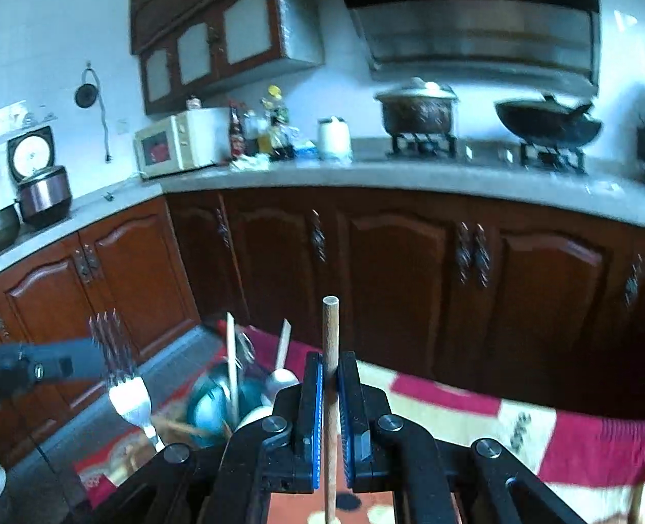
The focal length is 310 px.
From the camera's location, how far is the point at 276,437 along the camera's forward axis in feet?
0.235

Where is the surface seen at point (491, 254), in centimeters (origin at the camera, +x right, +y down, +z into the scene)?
(38.2, -2.2, 64.3)

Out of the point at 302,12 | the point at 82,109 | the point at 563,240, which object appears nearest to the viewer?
the point at 563,240

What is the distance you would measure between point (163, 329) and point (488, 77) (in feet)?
5.607

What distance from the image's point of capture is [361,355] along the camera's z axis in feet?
3.259

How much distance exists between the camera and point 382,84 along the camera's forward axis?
3.658 feet

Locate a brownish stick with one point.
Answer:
[177, 426]

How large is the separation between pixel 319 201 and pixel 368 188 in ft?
0.495

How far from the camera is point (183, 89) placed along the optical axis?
50.64 inches

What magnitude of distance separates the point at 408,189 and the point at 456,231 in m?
0.146

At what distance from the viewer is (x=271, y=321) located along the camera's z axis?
117.0 cm

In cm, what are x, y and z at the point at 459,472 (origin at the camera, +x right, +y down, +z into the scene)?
(3.5, 5.2, 6.1)

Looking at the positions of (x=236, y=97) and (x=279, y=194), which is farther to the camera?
(x=236, y=97)

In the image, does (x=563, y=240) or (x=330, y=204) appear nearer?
(x=563, y=240)

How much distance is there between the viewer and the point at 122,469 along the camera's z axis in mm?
338

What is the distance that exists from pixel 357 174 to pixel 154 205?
0.911 m

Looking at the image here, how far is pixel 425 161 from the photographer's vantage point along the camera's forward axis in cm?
72.5

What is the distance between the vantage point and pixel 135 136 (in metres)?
1.442
